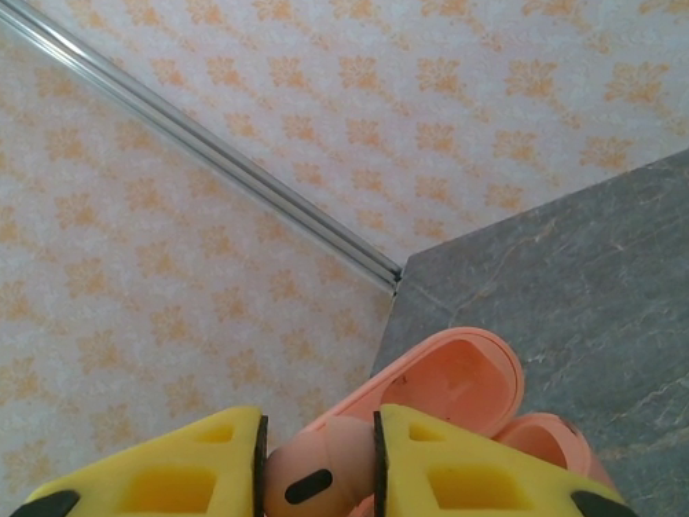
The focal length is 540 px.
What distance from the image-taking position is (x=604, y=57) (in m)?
0.497

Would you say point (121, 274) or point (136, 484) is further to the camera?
point (121, 274)

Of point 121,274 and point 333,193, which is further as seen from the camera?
point 333,193

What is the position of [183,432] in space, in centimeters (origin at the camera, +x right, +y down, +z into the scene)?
(-2.4, 2.6, 7.9)

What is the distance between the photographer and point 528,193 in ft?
2.232

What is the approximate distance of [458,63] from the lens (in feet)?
1.824

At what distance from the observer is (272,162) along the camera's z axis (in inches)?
32.03

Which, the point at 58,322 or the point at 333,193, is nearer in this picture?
the point at 58,322

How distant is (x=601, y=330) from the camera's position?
1.687ft

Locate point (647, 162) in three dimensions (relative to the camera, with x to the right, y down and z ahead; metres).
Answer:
(0.324, -0.103, 0.580)

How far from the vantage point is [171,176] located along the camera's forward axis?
2.556ft

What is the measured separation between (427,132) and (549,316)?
0.837 ft

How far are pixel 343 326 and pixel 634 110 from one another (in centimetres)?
52.2

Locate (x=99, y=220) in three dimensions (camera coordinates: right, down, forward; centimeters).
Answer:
(-33.0, -5.1, 70.8)

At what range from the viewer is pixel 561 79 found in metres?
0.532

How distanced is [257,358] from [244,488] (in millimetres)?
740

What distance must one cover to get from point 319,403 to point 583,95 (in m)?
0.553

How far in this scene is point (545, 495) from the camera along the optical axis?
2.54 inches

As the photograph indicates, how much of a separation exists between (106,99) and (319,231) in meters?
0.377

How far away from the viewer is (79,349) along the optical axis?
2.156ft

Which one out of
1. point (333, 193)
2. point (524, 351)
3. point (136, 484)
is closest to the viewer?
point (136, 484)

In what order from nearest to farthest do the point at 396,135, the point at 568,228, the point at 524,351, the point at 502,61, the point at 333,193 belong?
the point at 502,61 < the point at 524,351 < the point at 568,228 < the point at 396,135 < the point at 333,193

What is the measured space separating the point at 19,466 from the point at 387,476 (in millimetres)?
670
